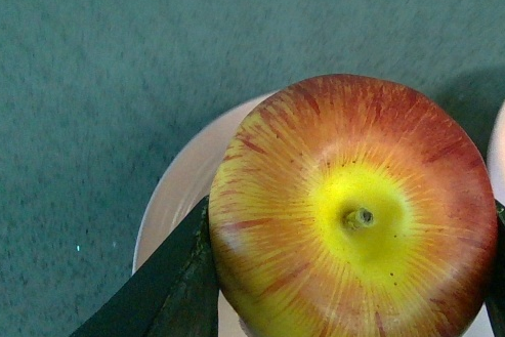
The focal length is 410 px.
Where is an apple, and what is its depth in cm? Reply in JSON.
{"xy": [353, 226], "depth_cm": 8.4}
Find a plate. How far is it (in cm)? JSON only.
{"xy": [184, 183], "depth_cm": 24.0}
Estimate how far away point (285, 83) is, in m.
0.296
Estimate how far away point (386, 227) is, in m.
0.083
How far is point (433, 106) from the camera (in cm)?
9.6
